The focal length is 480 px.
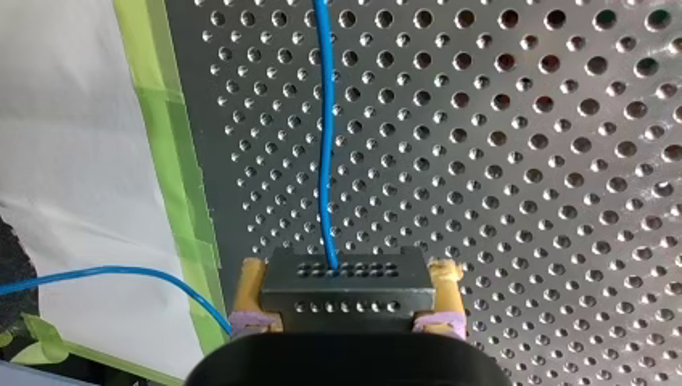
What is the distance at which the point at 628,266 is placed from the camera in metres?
0.269

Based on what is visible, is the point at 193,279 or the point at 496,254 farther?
the point at 193,279

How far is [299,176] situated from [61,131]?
0.220 metres

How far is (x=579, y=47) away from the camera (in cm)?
22.2

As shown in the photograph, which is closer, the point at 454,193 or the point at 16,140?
the point at 454,193

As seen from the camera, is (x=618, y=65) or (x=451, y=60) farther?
(x=451, y=60)

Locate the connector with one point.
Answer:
(346, 290)

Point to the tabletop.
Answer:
[565,161]

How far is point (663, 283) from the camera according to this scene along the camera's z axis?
0.267 m

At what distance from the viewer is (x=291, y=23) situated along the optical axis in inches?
10.46

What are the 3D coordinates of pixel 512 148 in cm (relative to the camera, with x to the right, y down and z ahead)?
(9.0, -3.1, 25.7)

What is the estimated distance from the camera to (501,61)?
23.8cm

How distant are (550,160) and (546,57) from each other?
0.054 m

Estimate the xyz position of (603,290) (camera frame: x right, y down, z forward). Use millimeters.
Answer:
(153, 49, 285)

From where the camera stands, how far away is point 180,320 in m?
0.475

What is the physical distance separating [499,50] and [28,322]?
65.0 cm

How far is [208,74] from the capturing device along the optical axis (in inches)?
11.99

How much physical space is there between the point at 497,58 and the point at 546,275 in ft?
0.441

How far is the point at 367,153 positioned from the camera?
29.2 centimetres

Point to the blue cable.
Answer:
(327, 145)
